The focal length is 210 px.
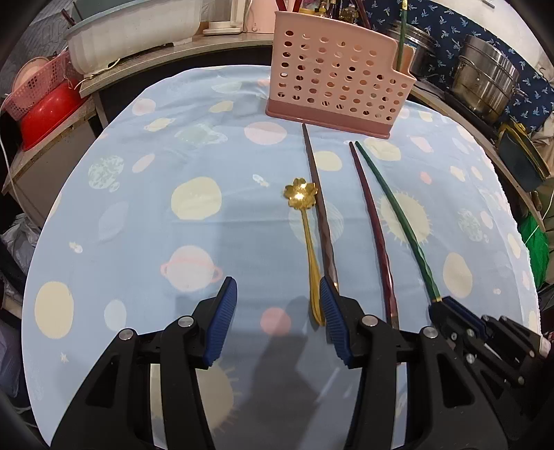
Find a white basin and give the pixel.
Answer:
(131, 31)

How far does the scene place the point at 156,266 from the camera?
136 millimetres

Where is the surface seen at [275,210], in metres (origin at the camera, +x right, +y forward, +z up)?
(-0.001, 0.174, 0.012)

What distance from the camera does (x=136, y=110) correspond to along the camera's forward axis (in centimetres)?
25.3

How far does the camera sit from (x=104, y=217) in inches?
5.97

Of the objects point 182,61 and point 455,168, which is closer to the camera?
point 455,168

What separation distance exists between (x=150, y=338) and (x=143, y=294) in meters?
0.067

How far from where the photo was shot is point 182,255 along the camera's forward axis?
0.471ft

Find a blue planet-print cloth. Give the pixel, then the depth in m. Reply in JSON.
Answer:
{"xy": [194, 200], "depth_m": 0.171}

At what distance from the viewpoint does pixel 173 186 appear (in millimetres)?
177

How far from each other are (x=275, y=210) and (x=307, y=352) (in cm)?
11.0

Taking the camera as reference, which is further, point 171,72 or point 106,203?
point 171,72

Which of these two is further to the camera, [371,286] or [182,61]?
[182,61]

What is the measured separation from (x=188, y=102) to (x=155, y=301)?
0.279 metres

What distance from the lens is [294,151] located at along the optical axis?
21.9 cm

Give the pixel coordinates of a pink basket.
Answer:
[36,91]

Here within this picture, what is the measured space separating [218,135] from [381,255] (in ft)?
0.677

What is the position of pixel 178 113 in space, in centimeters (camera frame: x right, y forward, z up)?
(-13.9, 24.7, 15.6)

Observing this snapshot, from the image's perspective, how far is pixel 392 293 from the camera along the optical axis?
13.9 cm

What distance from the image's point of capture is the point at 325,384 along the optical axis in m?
0.104
